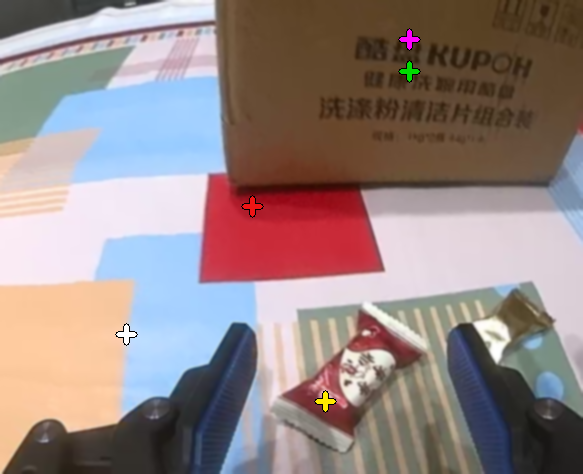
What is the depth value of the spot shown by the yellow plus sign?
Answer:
14.4 centimetres
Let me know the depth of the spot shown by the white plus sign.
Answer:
17.9 centimetres
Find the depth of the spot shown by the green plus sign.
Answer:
18.5 centimetres
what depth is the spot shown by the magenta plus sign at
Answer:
17.2 centimetres
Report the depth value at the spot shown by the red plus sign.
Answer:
23.7 centimetres
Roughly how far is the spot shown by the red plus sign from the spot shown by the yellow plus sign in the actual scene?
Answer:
12.8 centimetres
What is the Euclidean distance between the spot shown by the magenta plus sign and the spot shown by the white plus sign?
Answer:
19.7 centimetres
